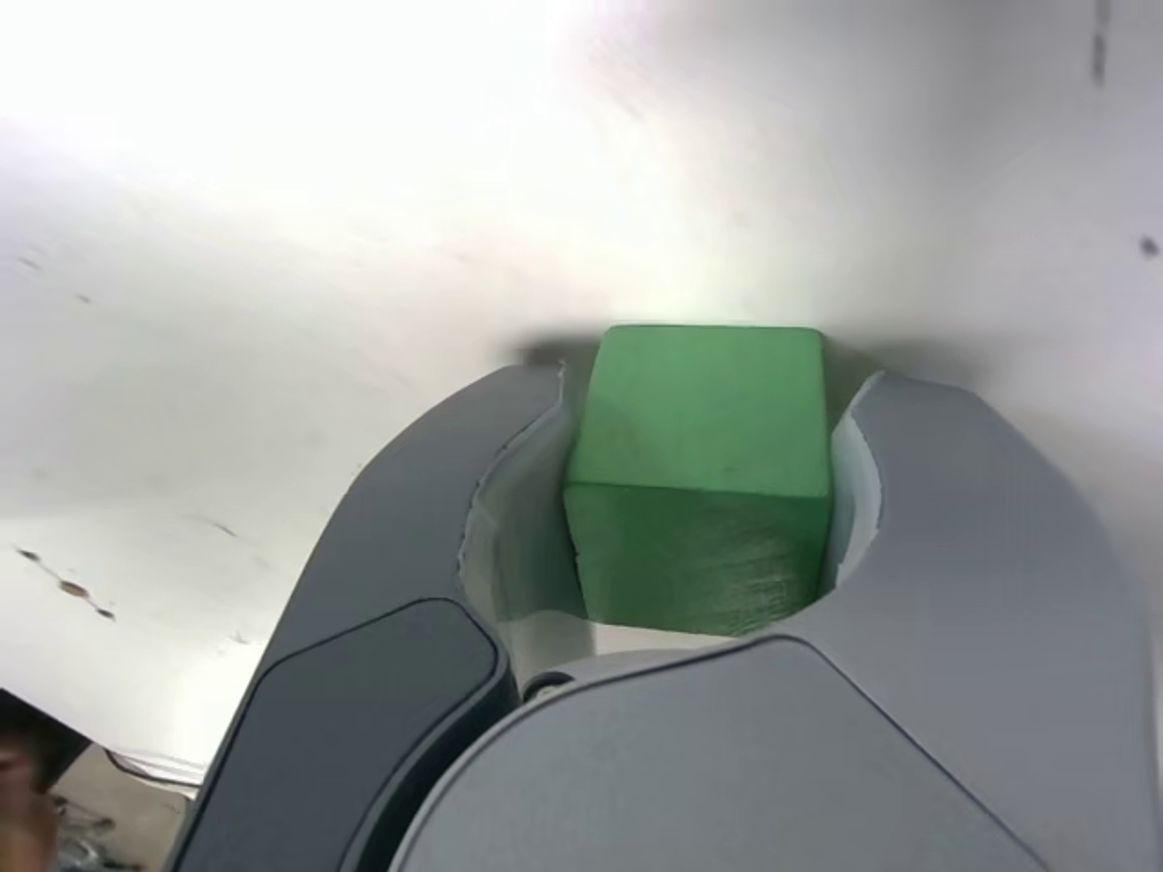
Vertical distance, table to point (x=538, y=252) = 0.000 metres
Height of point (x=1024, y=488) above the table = 0.050 metres
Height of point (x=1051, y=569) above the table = 0.063 metres
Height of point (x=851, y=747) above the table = 0.084 metres
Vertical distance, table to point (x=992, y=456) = 0.043 metres
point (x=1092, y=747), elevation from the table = 0.082 metres
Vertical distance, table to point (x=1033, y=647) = 0.073 metres
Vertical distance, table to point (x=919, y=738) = 0.083 metres
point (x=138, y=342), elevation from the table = 0.000 metres
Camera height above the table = 0.110 metres
